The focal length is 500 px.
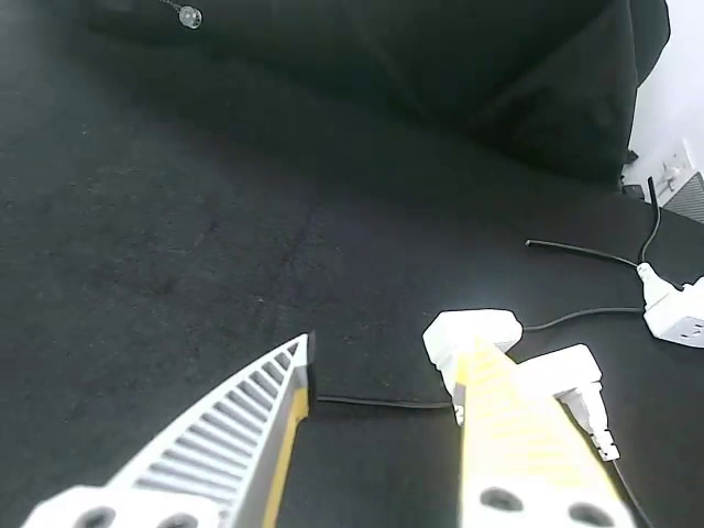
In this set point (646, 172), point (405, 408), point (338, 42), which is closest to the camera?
point (405, 408)

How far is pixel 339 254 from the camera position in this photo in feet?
1.03

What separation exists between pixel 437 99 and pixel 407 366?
0.775 ft

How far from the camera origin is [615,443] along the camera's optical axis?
275 mm

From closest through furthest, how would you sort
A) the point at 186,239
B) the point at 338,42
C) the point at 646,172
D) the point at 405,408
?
the point at 405,408 → the point at 186,239 → the point at 338,42 → the point at 646,172

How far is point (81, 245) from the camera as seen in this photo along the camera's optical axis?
277 millimetres

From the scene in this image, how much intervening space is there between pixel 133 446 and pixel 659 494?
10.40 inches

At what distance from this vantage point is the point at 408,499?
0.23 meters

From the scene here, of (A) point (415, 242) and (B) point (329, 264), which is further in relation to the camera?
(A) point (415, 242)

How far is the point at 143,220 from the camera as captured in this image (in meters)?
0.30

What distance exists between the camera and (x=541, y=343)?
0.31 m

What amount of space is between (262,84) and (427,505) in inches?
13.01

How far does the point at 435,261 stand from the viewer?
0.33 metres

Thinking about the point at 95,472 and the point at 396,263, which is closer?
the point at 95,472

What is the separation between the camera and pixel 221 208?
0.32 meters

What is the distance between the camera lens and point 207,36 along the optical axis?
410mm

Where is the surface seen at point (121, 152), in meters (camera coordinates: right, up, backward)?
(-0.143, 0.069, -0.328)

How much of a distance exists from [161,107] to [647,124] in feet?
4.54

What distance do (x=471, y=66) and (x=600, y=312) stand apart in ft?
0.66

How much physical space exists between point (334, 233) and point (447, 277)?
0.256 ft

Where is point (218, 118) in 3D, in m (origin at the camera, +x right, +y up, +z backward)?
(-0.090, 0.104, -0.372)

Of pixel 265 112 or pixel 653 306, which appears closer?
pixel 653 306

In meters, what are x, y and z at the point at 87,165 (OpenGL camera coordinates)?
(-0.158, 0.058, -0.314)
